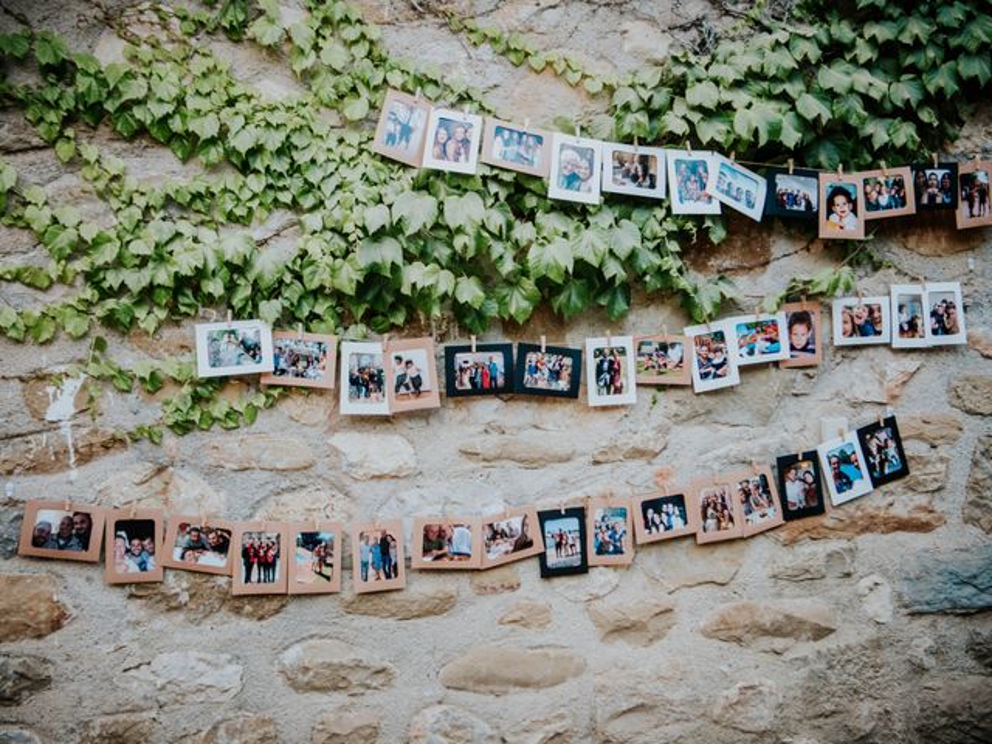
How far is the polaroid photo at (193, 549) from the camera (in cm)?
184.5
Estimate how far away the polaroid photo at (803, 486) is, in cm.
211.7
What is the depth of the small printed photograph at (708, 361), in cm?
209.0
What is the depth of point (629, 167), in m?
2.045
